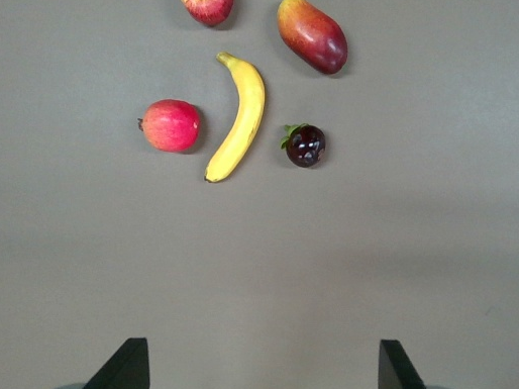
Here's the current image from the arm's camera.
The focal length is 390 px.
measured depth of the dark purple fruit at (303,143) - 554 mm.
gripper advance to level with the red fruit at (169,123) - 390 mm.
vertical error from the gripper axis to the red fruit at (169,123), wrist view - 150 mm up.
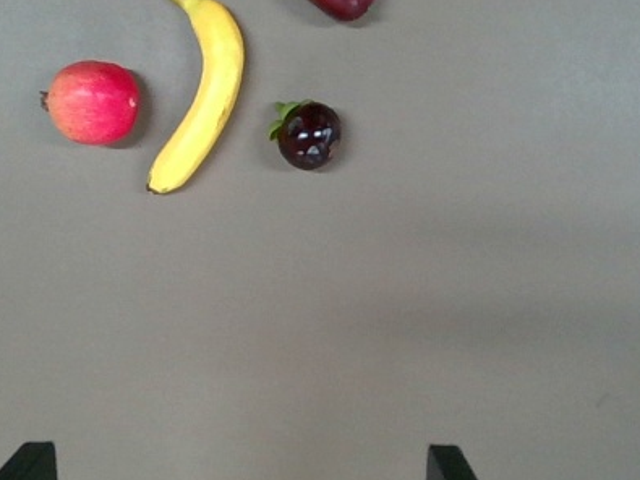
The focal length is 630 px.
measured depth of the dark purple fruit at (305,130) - 555 mm.
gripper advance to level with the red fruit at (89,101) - 390 mm.
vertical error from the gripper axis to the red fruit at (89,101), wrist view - 147 mm up.
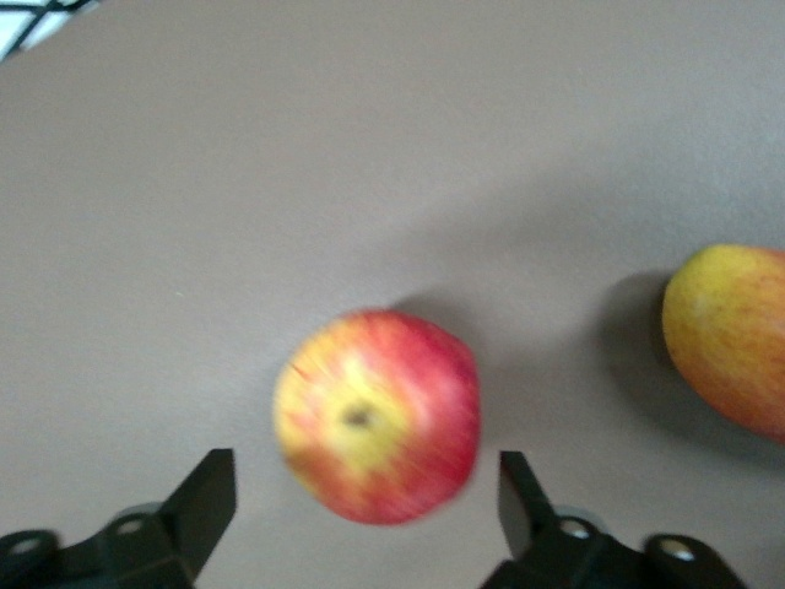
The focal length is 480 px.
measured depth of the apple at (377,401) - 144 mm.
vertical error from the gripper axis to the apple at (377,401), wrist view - 33 mm up.
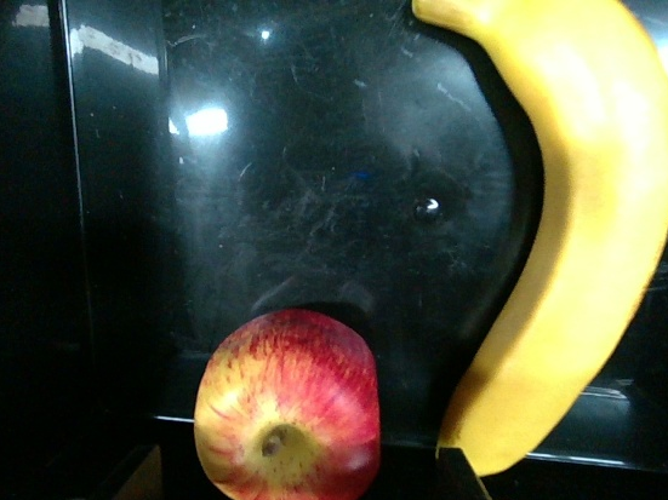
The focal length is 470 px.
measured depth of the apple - 147 mm.
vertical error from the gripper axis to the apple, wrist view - 26 mm up.
